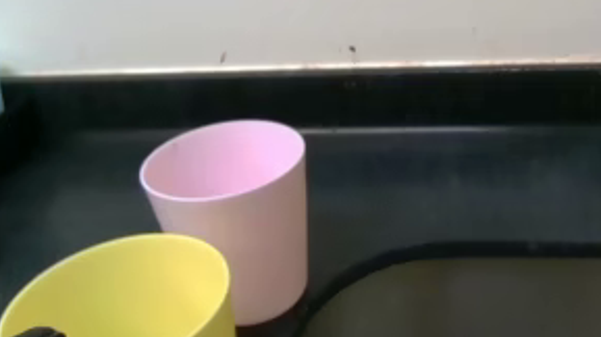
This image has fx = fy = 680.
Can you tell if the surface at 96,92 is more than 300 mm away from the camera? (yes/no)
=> yes
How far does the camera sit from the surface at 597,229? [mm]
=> Depth: 369 mm.
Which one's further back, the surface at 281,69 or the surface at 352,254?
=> Farther: the surface at 281,69
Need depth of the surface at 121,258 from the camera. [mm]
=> 282 mm, roughly.
